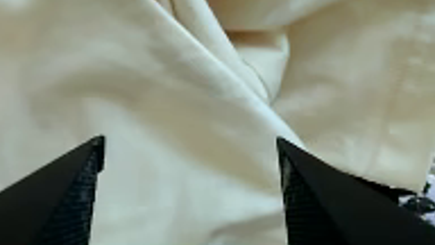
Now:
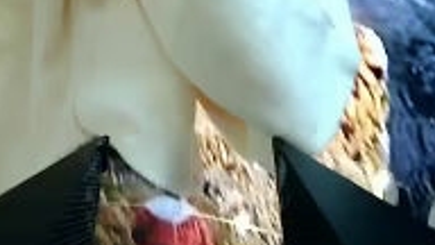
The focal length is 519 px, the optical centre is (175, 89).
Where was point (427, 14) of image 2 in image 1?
out of view
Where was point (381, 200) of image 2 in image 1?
on the gripper
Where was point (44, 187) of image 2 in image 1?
on the gripper
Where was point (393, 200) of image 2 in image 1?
on the gripper
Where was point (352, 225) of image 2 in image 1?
on the gripper
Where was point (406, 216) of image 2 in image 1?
on the gripper
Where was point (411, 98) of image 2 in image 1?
out of view
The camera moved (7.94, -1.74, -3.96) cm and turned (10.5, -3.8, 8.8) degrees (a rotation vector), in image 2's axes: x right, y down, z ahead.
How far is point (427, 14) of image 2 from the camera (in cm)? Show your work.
In image 1: out of view, so can't triangulate
Depth ≈ 19.0 cm
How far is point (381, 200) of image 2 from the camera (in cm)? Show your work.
In image 1: it moves with the camera, so can't triangulate
Depth ≈ 10.8 cm
